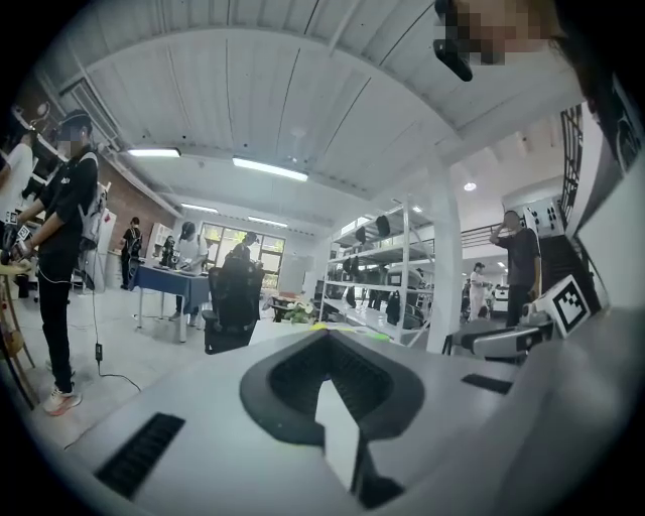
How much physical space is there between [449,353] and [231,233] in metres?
5.544

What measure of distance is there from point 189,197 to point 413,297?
609.5 cm

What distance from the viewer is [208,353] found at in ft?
2.664

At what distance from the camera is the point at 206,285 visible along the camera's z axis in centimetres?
180.2

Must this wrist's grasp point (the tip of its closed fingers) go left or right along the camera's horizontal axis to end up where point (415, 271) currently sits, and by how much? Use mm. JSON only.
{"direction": "right", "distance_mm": 990}

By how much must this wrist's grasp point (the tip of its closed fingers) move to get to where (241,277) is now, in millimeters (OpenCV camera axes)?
(-765, 131, 1165)

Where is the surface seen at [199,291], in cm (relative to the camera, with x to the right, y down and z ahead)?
(-154.6, 42.4, 153.9)

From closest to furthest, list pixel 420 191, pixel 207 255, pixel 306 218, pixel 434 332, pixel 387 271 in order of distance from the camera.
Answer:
pixel 434 332 < pixel 387 271 < pixel 207 255 < pixel 420 191 < pixel 306 218

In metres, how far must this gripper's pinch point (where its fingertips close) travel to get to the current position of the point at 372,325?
1.624

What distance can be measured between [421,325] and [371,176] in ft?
8.085

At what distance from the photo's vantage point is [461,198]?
7.993 feet

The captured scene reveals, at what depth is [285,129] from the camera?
170.7cm

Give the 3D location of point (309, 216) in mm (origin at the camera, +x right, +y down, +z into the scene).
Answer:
(-452, -1248, 4500)

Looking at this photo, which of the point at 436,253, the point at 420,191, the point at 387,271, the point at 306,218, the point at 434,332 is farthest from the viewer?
the point at 306,218

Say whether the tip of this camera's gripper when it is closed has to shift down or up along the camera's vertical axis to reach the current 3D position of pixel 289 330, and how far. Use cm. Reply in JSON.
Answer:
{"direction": "down", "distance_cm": 26.1}

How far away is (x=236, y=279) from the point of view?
1238 mm

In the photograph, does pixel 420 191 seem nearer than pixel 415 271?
No

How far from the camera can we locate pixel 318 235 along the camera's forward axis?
5303 millimetres

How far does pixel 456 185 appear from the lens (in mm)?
2168

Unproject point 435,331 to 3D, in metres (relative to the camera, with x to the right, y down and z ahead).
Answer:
(1.125, 0.749, 1.256)

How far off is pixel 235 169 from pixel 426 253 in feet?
11.600

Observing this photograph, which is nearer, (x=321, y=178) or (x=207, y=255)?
(x=207, y=255)

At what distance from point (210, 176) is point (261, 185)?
4.044 feet

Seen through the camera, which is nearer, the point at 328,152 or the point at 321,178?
the point at 328,152

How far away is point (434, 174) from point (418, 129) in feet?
2.043

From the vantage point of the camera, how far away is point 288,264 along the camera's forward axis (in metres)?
4.555

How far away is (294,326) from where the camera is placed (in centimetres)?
52.2
